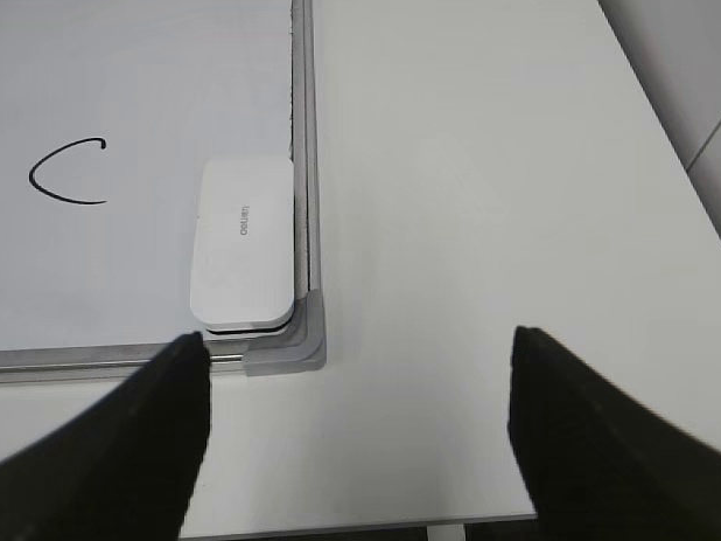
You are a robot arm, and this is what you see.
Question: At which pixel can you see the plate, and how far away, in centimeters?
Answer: I don't see a plate.

Question: The point at [608, 265] is how far from the camera? Tell me briefly.
Answer: The depth is 39.0 cm.

Question: Is there a white table in this image?
Answer: Yes

